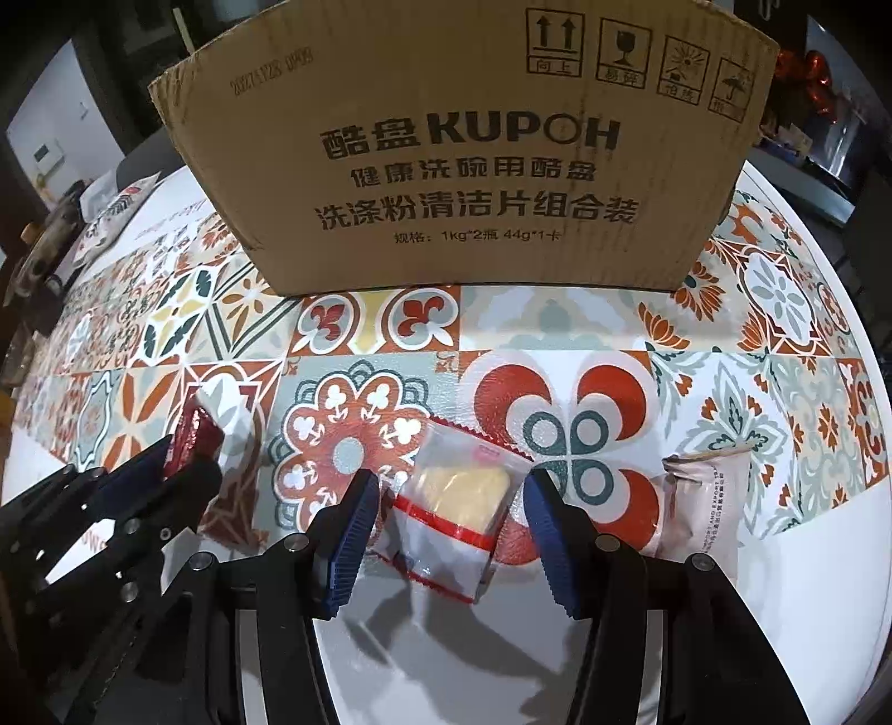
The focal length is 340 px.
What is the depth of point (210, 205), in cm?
28.3
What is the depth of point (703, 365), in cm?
13.9
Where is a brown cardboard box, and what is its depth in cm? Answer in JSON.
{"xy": [367, 142], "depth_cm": 9.5}
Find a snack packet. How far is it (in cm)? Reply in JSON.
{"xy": [444, 520], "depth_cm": 11.6}
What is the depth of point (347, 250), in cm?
14.8
